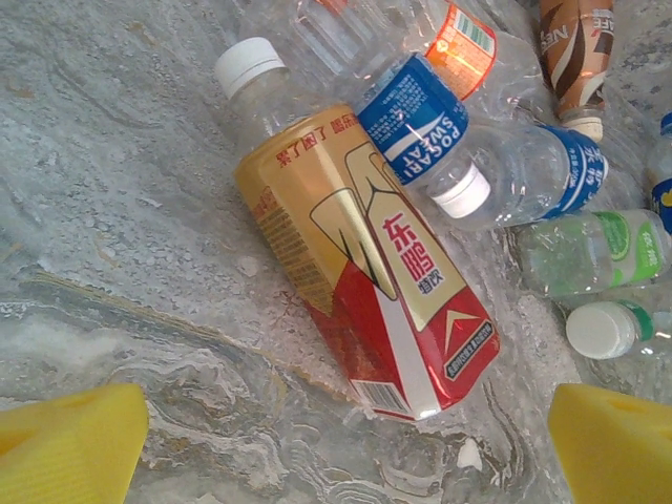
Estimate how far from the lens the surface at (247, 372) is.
19 centimeters
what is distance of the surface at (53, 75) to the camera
18 centimeters
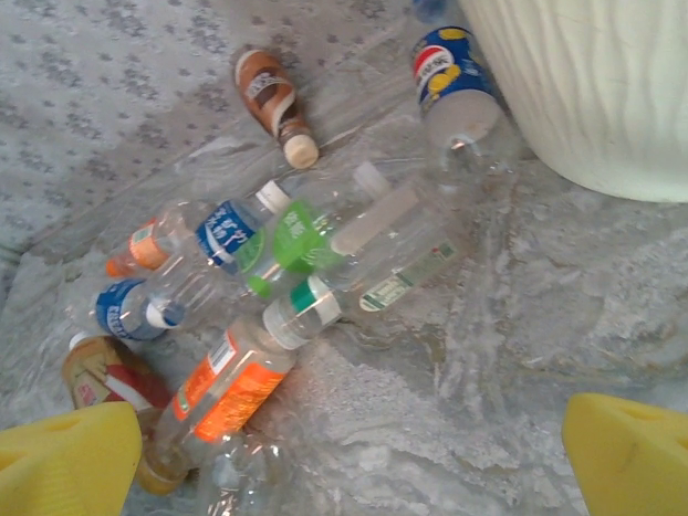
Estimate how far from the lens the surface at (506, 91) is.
27 centimeters
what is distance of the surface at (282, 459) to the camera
33 centimeters
